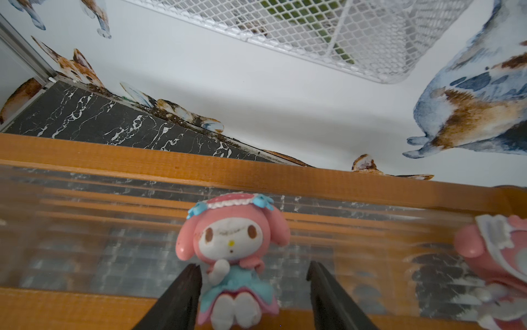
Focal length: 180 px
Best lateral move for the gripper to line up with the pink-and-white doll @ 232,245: left.
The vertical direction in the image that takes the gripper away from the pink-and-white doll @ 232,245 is down.
